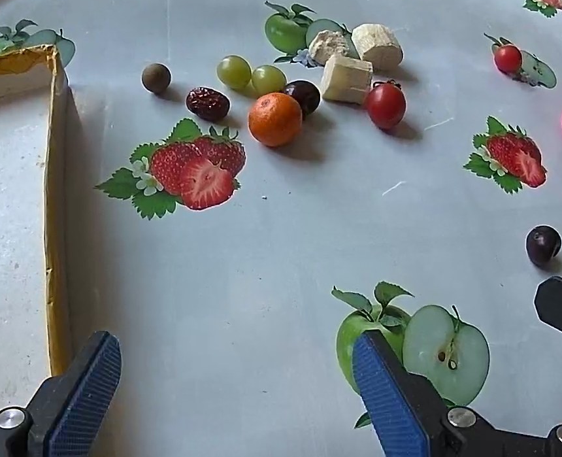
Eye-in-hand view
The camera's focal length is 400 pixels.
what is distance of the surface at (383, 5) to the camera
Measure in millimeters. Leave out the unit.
368
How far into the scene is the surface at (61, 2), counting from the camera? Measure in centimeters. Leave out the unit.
28.9
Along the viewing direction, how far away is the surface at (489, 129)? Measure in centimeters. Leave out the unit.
30.2
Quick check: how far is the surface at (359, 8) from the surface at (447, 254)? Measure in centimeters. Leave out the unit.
26.5
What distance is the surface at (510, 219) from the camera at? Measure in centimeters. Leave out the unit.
25.5
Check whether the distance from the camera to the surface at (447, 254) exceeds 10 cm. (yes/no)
Yes.
